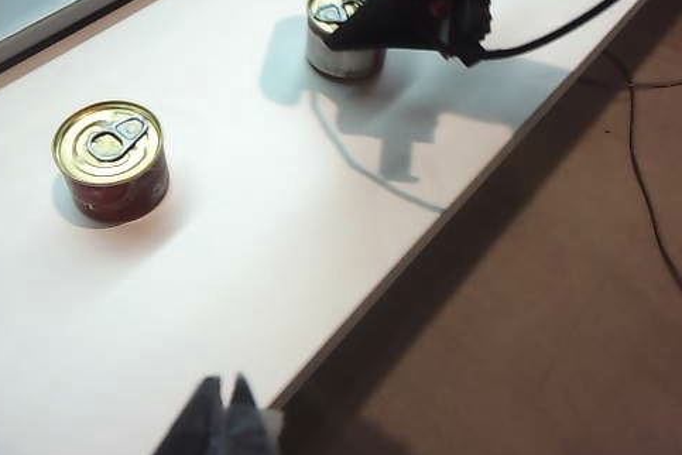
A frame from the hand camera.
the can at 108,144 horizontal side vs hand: left
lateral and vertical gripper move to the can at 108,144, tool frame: left 0.083m; down 0.076m
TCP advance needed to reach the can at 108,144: 0.215m
